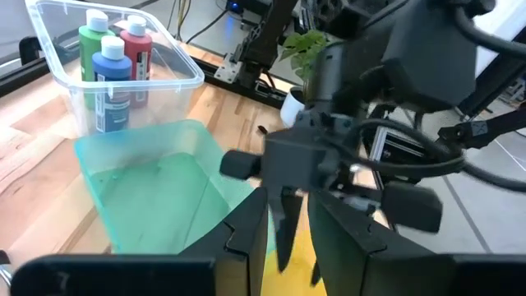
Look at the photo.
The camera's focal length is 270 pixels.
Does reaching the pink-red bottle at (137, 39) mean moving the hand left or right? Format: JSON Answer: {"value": "left"}
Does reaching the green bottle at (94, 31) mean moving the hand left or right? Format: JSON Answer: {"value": "left"}
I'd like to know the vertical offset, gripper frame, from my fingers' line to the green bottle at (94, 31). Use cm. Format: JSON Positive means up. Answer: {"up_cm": 8.9}
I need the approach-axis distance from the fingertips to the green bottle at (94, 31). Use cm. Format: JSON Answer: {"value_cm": 34.4}
